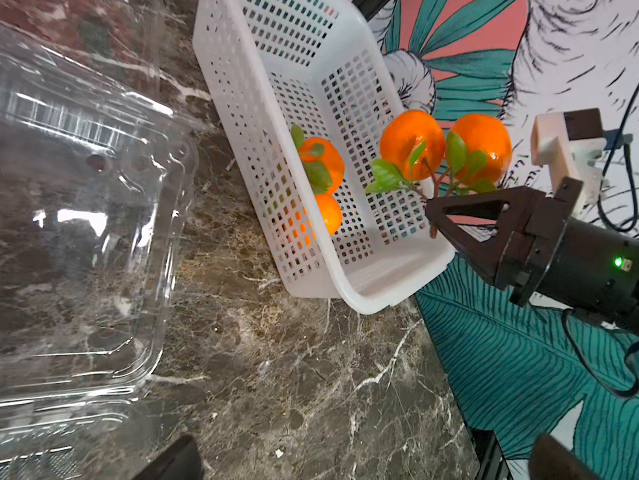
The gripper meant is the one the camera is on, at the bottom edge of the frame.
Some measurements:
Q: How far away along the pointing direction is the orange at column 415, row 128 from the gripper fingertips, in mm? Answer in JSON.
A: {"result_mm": 239}
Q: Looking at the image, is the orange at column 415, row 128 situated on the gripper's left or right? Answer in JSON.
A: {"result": "right"}
